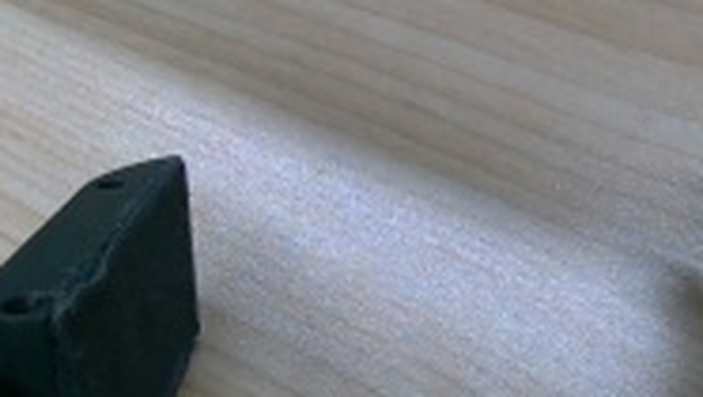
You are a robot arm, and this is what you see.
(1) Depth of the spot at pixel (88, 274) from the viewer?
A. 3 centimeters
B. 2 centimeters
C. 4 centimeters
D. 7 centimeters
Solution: D
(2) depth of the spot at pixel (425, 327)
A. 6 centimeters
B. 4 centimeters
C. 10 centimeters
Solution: C
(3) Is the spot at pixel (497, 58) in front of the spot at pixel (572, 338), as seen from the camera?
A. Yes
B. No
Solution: B
